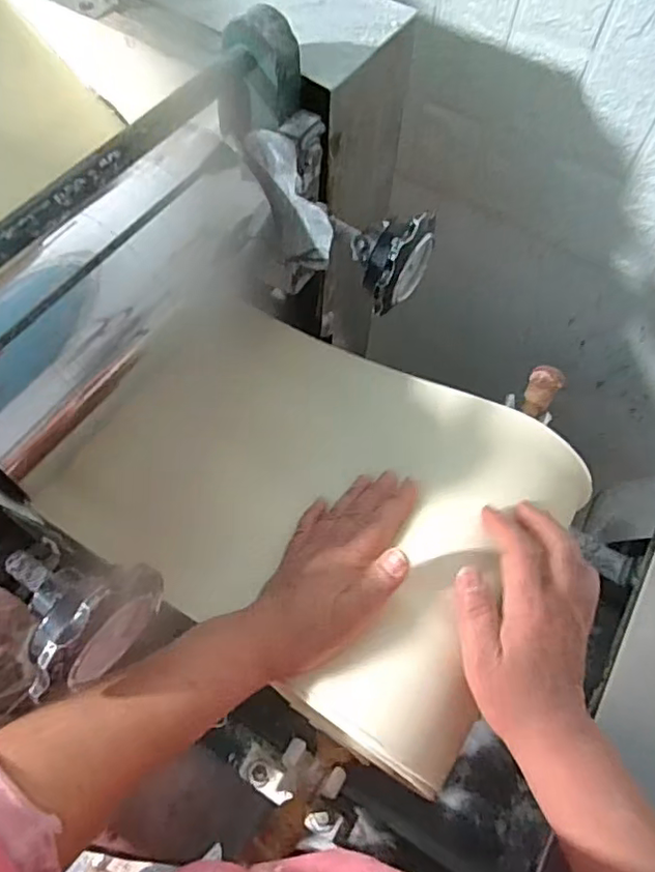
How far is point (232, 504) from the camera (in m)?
0.420
